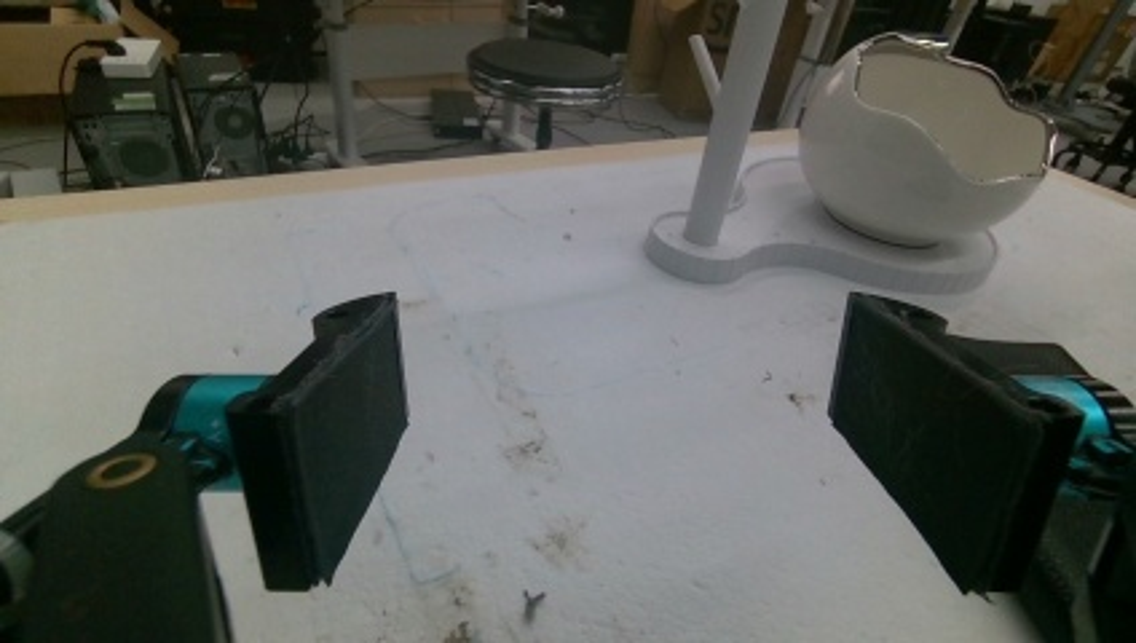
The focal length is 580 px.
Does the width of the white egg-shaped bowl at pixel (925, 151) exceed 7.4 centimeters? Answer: yep
